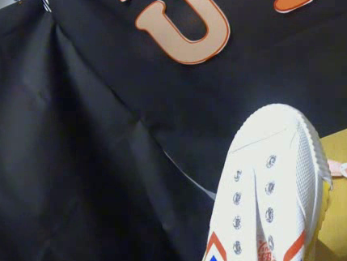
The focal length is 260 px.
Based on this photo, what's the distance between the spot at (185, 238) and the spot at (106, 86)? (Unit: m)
~0.771 meters.
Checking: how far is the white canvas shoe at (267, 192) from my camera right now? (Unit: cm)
~13.6 centimeters.
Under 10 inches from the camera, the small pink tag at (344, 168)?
No.
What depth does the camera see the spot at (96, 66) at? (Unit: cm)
~106.2 centimeters.
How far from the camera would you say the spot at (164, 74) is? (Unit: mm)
~950 millimeters.
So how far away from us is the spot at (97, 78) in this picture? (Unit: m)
~1.070 meters.
